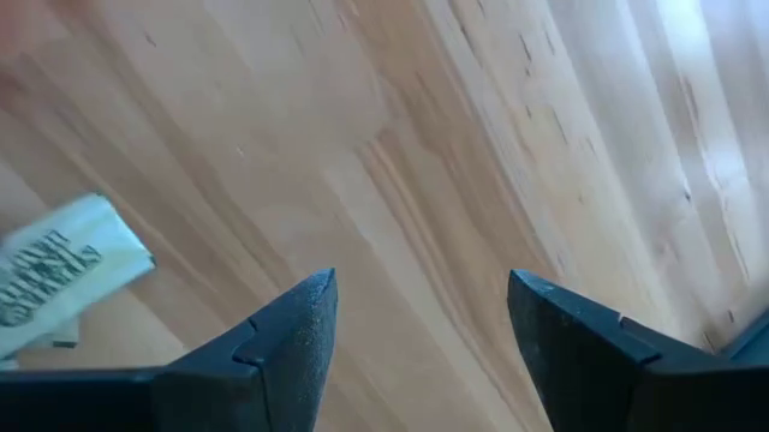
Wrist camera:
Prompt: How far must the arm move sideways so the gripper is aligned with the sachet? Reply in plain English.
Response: My estimate is 12.4 cm to the left.

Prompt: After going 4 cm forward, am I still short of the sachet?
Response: Nope

